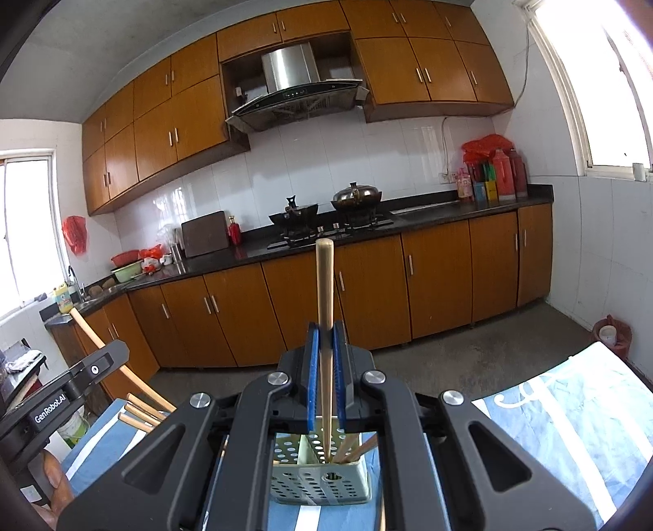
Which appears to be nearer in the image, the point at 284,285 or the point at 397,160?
the point at 284,285

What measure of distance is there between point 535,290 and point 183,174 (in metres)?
2.88

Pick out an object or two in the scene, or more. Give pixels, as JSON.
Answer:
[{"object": "stove", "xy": [326, 233]}]

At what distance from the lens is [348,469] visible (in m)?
0.18

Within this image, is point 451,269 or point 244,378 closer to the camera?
point 451,269

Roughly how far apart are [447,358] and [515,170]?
139.0cm

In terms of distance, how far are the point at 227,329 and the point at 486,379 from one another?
5.087 feet

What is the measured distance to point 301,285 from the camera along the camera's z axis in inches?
54.85

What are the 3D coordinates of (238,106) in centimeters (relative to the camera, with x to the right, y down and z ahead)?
(-66.1, -119.5, 154.8)

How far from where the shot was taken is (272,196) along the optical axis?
6.064 ft

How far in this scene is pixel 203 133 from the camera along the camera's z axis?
136.7 centimetres

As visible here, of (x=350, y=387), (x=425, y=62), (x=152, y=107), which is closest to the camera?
(x=350, y=387)

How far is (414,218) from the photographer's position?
1.40 metres

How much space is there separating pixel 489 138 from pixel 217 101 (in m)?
2.02

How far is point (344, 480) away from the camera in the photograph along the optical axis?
196 mm

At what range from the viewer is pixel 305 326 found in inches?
57.68

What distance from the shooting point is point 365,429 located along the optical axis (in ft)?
0.21

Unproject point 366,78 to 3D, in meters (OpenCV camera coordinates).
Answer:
(0.253, -1.179, 1.261)
